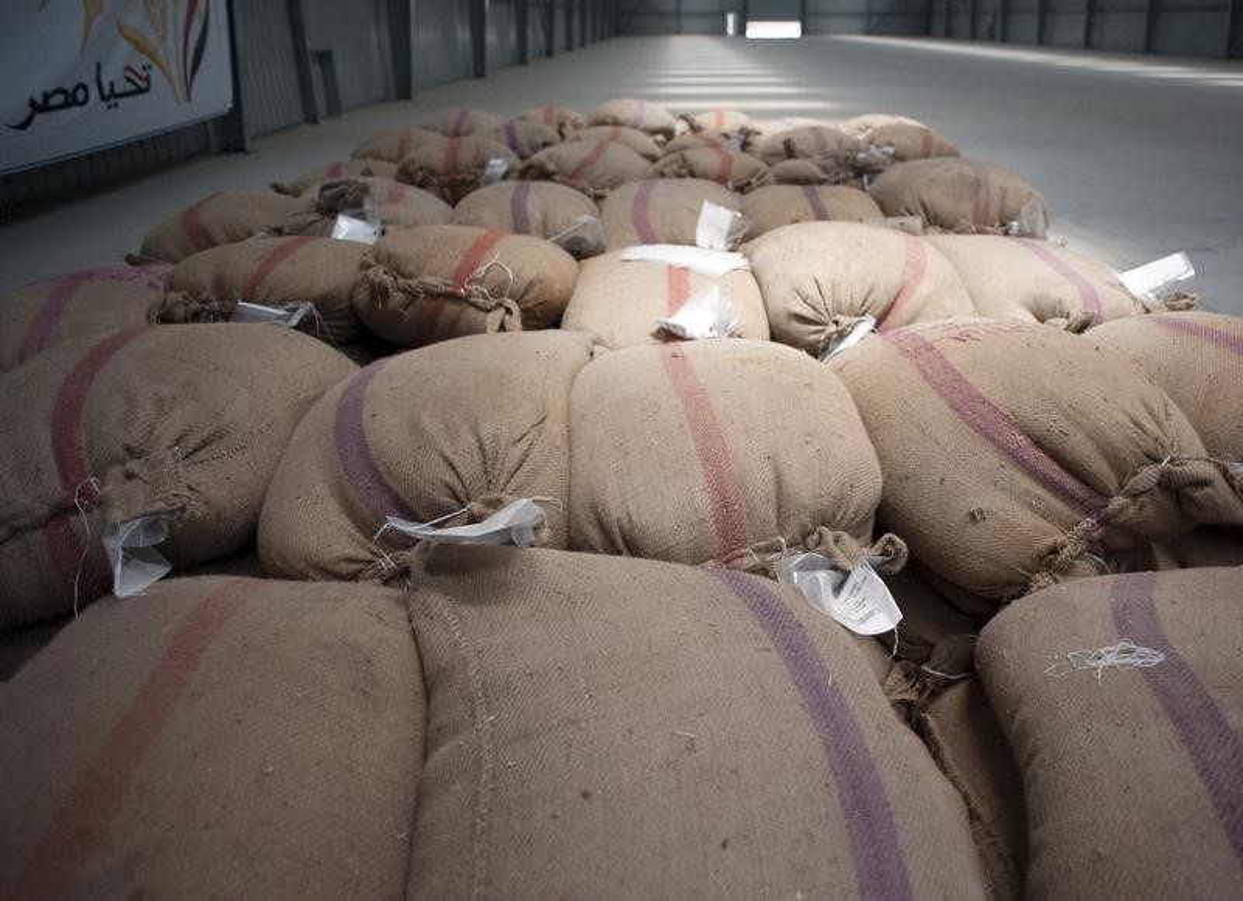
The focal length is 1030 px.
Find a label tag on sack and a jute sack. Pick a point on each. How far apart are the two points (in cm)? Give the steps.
Label tag on sack: at (483, 532), depth ~ 146.2 cm
Jute sack: at (424, 452), depth ~ 171.3 cm
Gap in the image plane ~ 17.3 cm
Depth gap = 171.3 - 146.2 = 25.1 cm
Distance = sqrt(gap in the image plane**2 + depth gap**2) = sqrt(17.3**2 + 25.1**2) = 30.5 cm
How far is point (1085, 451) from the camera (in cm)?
173.5
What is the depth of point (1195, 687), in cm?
131.9
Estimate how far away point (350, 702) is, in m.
1.357
